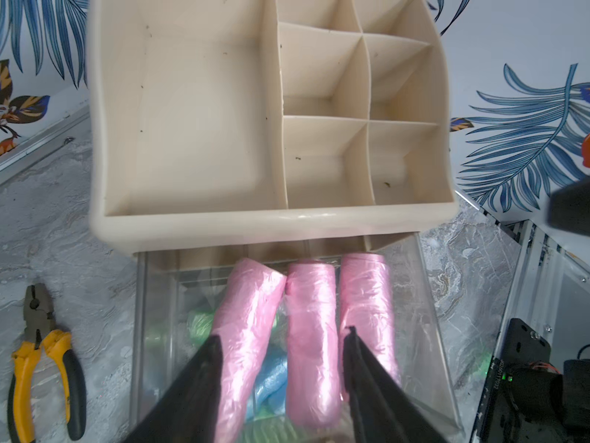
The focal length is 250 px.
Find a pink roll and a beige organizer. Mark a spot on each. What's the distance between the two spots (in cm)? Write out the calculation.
Pink roll: pixel (245, 314), depth ~ 16.1 cm
Beige organizer: pixel (232, 150), depth ~ 16.0 cm
Gap in the image plane ~ 10.0 cm
Depth gap = 16.1 - 16.0 = 0.1 cm
Total distance = sqrt(gap in the image plane**2 + depth gap**2) = sqrt(10.0**2 + 0.1**2) = 10.0 cm
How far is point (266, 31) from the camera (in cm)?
16.7
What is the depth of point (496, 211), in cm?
55.3
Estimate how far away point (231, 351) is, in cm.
15.1
